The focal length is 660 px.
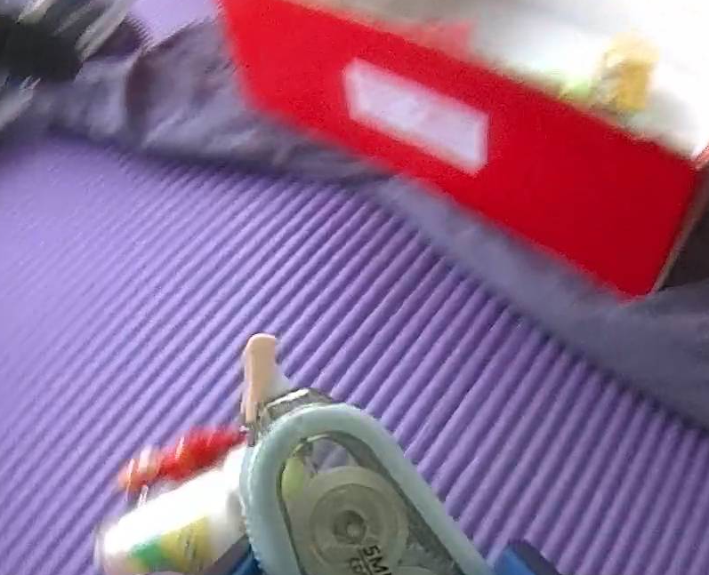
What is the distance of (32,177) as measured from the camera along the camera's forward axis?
0.41 meters

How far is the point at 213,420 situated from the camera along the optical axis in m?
0.28

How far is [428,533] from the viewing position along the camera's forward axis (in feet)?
0.40

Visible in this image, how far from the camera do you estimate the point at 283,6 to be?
31.8 cm

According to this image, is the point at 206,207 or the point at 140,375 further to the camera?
the point at 206,207

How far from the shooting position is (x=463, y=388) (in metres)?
0.29

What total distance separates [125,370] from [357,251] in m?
0.13

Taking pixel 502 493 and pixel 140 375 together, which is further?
pixel 140 375

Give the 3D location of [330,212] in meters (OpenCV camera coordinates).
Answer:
(-0.013, -0.041, 0.361)

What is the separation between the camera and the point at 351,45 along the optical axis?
31.0 cm

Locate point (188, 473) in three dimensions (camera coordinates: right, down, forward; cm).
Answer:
(-6.4, 6.9, 23.9)

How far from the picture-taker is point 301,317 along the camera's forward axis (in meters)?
0.32

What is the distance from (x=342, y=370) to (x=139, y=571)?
13.0 centimetres

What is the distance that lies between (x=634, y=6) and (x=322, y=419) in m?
0.40

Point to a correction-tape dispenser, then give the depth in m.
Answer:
[372,572], 0.119 m

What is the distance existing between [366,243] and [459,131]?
3.07 inches

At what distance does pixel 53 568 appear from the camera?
244mm

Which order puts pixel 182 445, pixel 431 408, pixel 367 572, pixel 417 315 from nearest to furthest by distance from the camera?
pixel 367 572 < pixel 182 445 < pixel 431 408 < pixel 417 315
